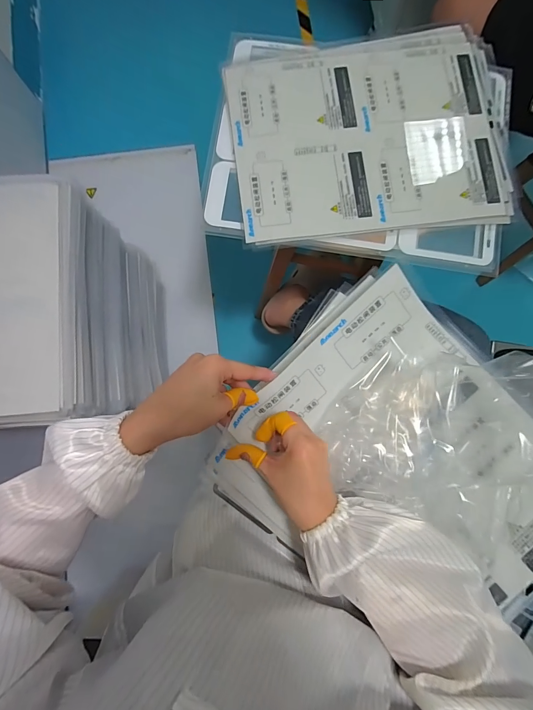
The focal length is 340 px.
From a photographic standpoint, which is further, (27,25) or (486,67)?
(27,25)

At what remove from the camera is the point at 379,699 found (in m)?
0.29

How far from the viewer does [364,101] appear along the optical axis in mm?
488

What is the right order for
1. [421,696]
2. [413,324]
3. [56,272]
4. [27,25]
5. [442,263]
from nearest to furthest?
[421,696], [413,324], [442,263], [56,272], [27,25]

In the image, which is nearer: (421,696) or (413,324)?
(421,696)

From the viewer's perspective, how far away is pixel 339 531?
315mm

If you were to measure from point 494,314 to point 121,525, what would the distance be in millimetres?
1409

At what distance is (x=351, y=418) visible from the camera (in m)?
0.39

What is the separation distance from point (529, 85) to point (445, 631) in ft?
2.76

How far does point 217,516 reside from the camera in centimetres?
40.1

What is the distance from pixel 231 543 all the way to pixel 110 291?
1.837 feet

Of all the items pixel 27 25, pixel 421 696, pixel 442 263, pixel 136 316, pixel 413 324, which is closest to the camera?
pixel 421 696

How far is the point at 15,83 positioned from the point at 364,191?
1305 millimetres

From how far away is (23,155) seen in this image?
1151 millimetres

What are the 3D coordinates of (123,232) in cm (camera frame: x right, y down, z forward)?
(-54.7, -47.0, 128.8)

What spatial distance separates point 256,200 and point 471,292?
0.94 meters

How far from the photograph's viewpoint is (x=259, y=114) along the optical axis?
19.18 inches

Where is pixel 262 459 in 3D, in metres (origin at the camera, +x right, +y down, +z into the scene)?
(-0.005, 0.110, 0.355)

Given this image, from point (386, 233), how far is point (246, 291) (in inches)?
24.44

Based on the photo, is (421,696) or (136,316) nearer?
(421,696)

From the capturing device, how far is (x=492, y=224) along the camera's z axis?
1.542 feet

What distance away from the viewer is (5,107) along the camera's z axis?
106.8 centimetres

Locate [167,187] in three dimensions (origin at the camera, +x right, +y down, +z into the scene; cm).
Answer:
(-36.7, -62.4, 125.1)
